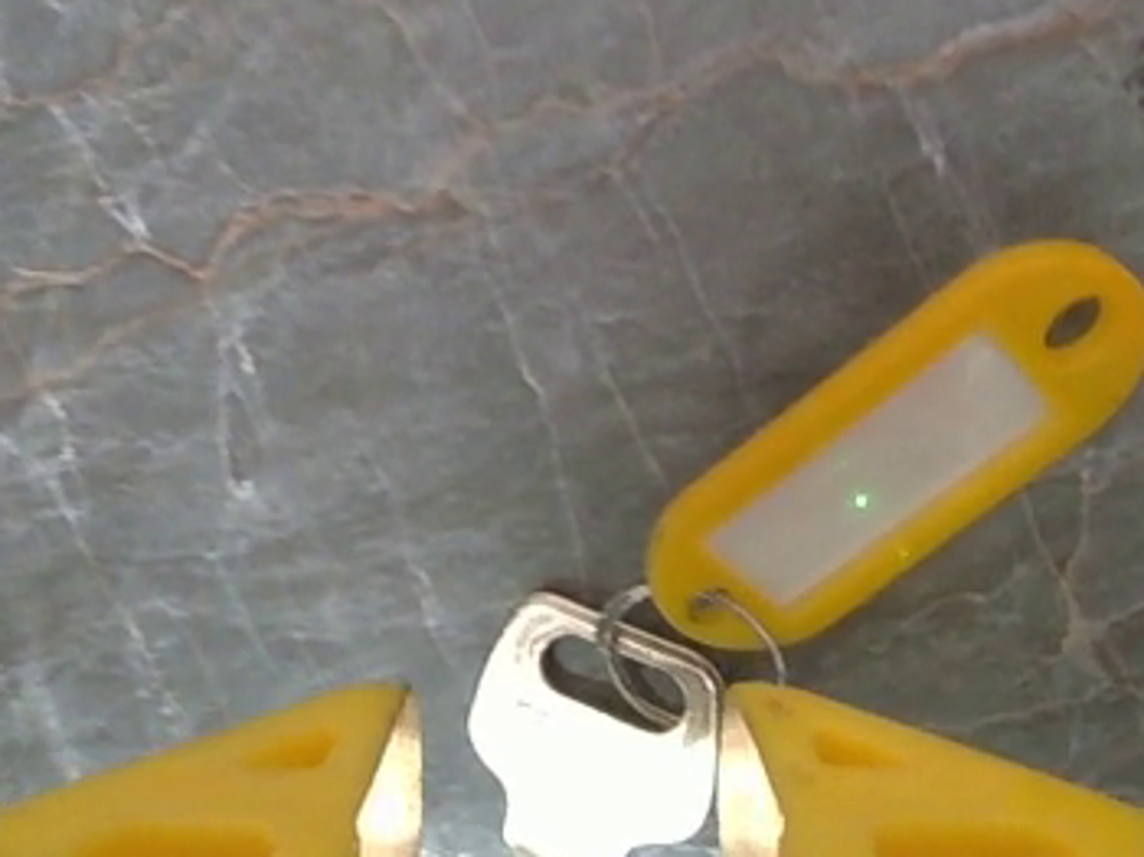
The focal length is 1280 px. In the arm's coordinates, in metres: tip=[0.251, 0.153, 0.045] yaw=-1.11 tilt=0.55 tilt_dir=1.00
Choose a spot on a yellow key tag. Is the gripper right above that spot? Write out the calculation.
Yellow key tag: at (1024, 354)
Spot straight below the gripper: (668, 634)
Error right in the image ≈ 0.032 m
Error up in the image ≈ 0.028 m
Image right, in the arm's axes = (cos(yaw), sin(yaw)) = (cos(-1.11), sin(-1.11)) = (0.445, -0.896)
Image up, in the arm's axes = (-sin(yaw), cos(yaw)) = (0.896, 0.445)
Move = error right × image right + error up × image up = 0.032 × (0.445, -0.896) + 0.028 × (0.896, 0.445) = (0.039, -0.016) m
New position = tip + move = (0.251, 0.153) + (0.039, -0.016) = (0.290, 0.137) m
Length of the move = √(0.039² + (-0.016)²) = 0.042 m
Lined up (within 0.02 m)? 0.042 ≥ 0.02, so no
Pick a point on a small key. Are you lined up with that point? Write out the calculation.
Small key: at (603, 786)
Spot straight below the gripper: (668, 634)
Error right in the image ≈ -0.006 m
Error up in the image ≈ -0.015 m
Image right, in the arm's axes = (cos(yaw), sin(yaw)) = (cos(-1.11), sin(-1.11)) = (0.445, -0.896)
Image up, in the arm's axes = (-sin(yaw), cos(yaw)) = (0.896, 0.445)
Move = error right × image right + error up × image up = -0.006 × (0.445, -0.896) + (-0.015) × (0.896, 0.445) = (-0.016, -0.001) m
New position = tip + move = (0.251, 0.153) + (-0.016, -0.001) = (0.235, 0.152) m
Length of the move = √((-0.016)² + (-0.001)²) = 0.016 m
Lined up (within 0.02 m)? 0.016 < 0.02, so yes
